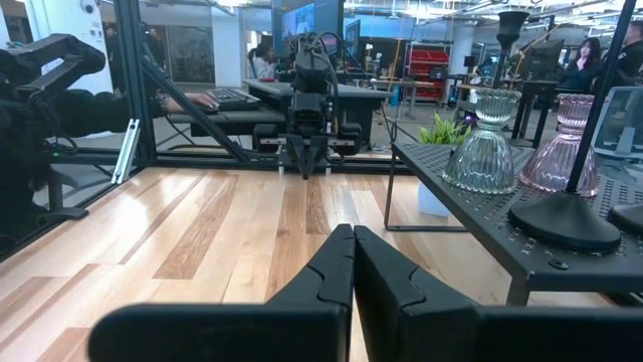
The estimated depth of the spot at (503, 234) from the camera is 0.227 m.
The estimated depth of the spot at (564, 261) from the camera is 0.197 m.
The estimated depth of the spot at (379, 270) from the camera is 0.072 m.
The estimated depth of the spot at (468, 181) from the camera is 0.307 m.
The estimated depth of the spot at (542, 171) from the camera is 0.323 m.
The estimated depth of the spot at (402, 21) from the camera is 4.070 m.
